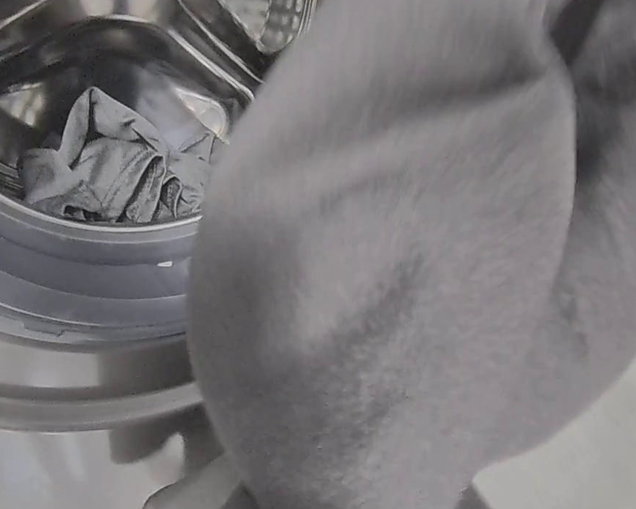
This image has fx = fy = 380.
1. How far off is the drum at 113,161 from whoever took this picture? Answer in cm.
roughly 26.8 centimetres
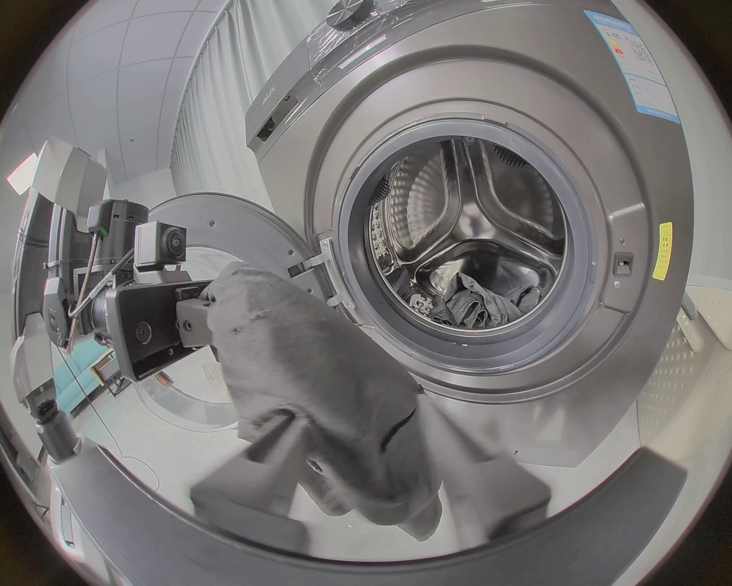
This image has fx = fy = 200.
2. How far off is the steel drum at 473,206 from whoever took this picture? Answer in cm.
roughly 39.5 centimetres
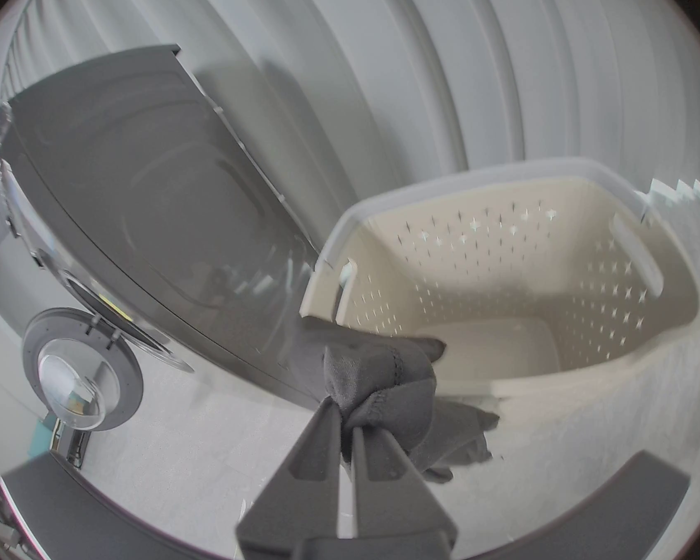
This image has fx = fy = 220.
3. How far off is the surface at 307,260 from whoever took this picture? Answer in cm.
roughly 55.6 centimetres
